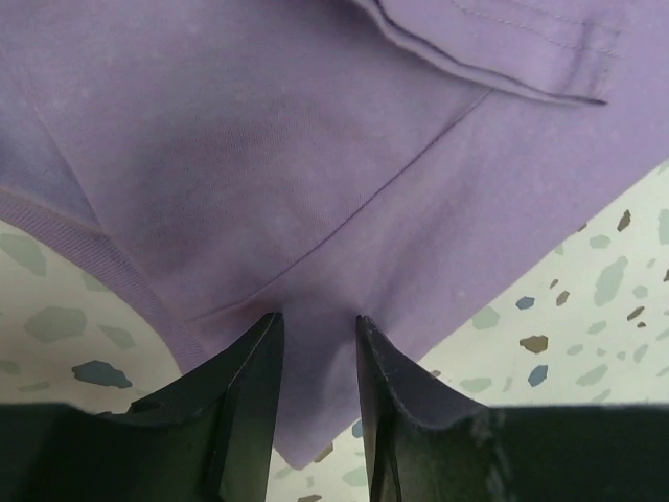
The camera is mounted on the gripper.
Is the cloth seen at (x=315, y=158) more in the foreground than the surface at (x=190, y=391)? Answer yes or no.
no
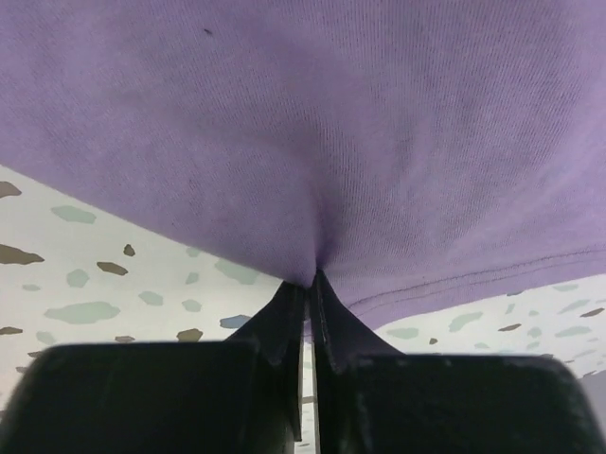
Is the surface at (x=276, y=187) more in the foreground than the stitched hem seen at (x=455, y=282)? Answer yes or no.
yes
